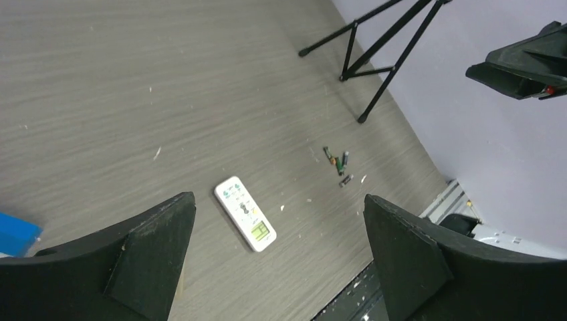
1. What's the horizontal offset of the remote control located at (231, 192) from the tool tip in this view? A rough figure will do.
left: 9 cm
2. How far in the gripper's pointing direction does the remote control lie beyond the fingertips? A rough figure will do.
roughly 19 cm
